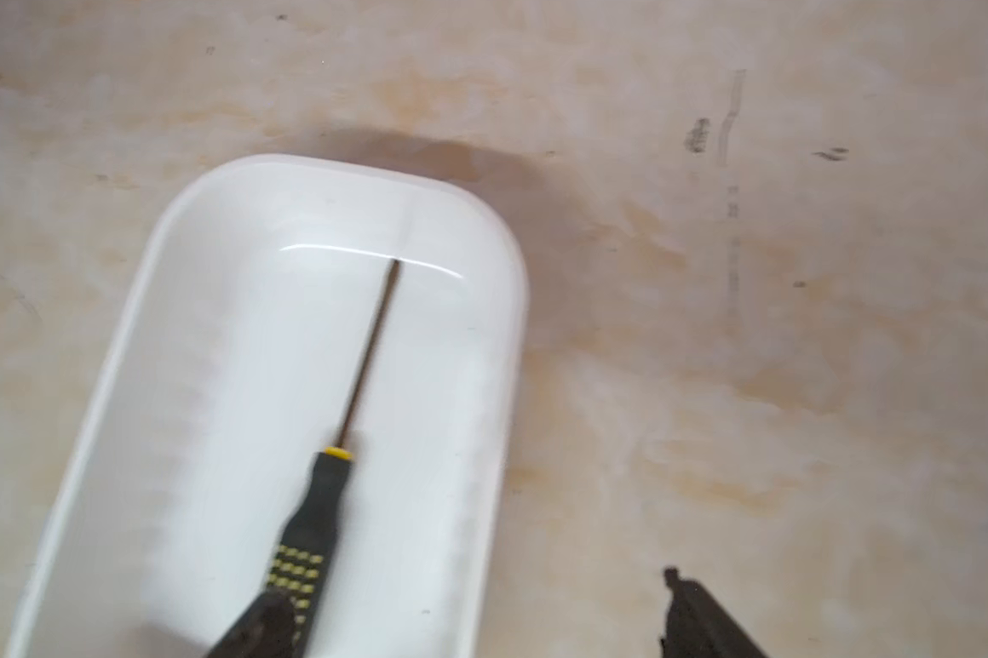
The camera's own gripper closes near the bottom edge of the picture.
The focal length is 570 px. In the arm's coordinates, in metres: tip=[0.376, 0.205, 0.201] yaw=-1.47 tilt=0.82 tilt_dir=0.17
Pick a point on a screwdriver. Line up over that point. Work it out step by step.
Screwdriver: at (300, 567)
Going straight down, the gripper lands at: (494, 578)
Error right in the picture: about -0.088 m
Error up in the picture: about 0.004 m
Picture right, in the arm's axes = (cos(yaw), sin(yaw)) = (cos(-1.47), sin(-1.47)) = (0.101, -0.995)
Picture up, in the arm's axes = (-sin(yaw), cos(yaw)) = (0.995, 0.101)
Move = error right * picture right + error up * picture up = -0.088 * (0.101, -0.995) + 0.004 * (0.995, 0.101) = (-0.005, 0.088) m
New position = tip + move = (0.376, 0.205) + (-0.005, 0.088) = (0.371, 0.293) m
Distance to move = sqrt((-0.005)^2 + 0.088^2) = 0.088 m
Lined up before the move (within 0.02 m)? 0.088 >= 0.02, so no
